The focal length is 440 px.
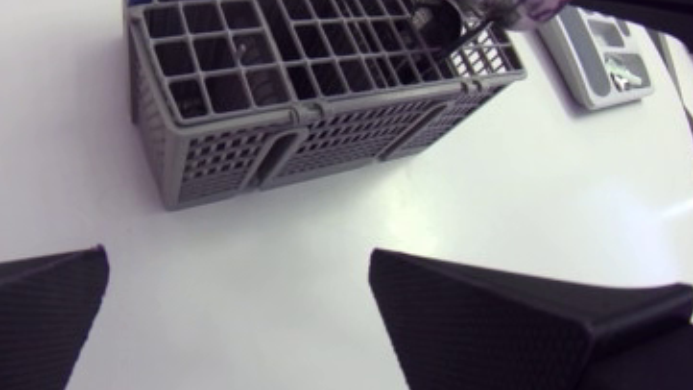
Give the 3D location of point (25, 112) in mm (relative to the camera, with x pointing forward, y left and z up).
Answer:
(226, 209, 52)

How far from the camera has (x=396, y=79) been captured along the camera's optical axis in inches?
8.22

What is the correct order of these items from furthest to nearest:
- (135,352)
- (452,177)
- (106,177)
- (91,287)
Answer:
(452,177) → (106,177) → (135,352) → (91,287)

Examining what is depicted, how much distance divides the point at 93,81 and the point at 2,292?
0.253 m

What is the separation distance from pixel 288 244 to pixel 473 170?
0.181 m

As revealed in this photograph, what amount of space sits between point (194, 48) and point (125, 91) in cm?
13.1

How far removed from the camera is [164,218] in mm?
249

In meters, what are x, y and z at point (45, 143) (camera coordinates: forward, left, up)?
(0.228, 0.190, 0.030)

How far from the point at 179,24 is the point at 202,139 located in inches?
2.08

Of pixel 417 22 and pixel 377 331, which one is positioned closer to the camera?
pixel 417 22

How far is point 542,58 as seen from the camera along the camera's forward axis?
0.489 m

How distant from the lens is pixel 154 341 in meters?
0.225

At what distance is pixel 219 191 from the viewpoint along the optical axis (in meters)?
0.246

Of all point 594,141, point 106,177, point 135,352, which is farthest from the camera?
point 594,141

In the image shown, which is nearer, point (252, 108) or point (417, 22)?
point (252, 108)

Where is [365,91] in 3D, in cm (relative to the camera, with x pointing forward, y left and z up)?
(20.1, -1.0, 4.8)

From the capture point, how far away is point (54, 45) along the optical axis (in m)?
0.247

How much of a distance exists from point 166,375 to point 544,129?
1.378ft

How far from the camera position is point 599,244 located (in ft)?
1.394

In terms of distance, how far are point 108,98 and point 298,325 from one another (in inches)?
7.73

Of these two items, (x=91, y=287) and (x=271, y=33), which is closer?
(x=91, y=287)

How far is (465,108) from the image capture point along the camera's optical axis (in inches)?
10.75

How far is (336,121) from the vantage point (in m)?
0.207
